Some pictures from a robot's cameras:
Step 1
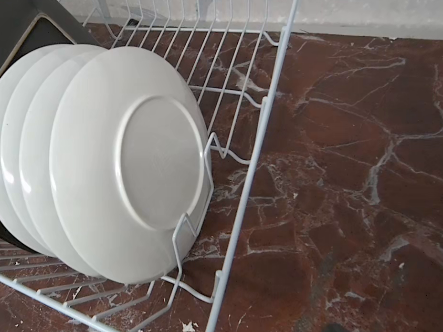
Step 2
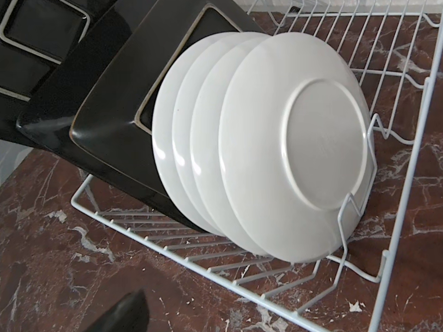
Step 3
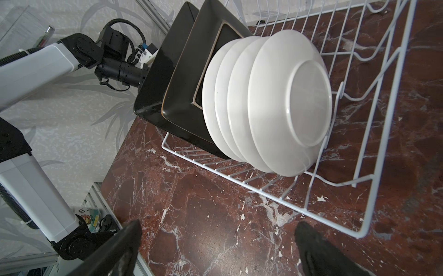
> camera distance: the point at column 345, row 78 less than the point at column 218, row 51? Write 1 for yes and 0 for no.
0
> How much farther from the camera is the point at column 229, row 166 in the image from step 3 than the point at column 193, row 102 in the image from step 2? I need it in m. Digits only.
0.103
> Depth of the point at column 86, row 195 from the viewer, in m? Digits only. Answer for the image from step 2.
0.590
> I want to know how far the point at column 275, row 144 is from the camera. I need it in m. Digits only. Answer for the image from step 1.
0.402
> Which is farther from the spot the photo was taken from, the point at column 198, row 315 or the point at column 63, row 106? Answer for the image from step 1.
point at column 198, row 315
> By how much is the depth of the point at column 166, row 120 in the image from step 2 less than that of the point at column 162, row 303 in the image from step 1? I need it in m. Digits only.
0.046
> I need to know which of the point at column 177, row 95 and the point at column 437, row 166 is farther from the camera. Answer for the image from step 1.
point at column 437, row 166
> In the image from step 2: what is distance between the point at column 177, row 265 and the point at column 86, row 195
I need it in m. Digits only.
0.243
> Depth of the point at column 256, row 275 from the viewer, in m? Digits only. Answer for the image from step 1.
0.331
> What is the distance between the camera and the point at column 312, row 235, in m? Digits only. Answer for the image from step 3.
0.077
